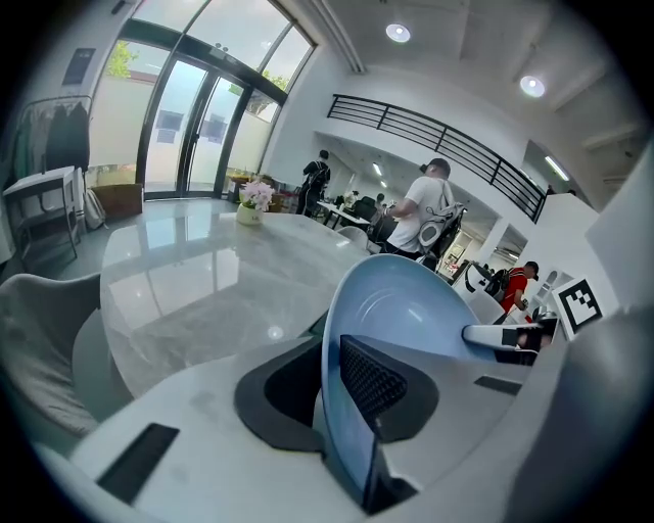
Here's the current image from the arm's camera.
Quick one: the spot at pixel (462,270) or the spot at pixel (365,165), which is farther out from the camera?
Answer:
spot at pixel (365,165)
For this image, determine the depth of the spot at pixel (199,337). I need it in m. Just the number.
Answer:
0.21
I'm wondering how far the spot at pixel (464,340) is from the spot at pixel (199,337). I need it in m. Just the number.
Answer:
0.41
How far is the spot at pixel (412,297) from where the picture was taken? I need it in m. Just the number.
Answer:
0.18
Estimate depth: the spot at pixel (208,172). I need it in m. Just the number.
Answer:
2.30
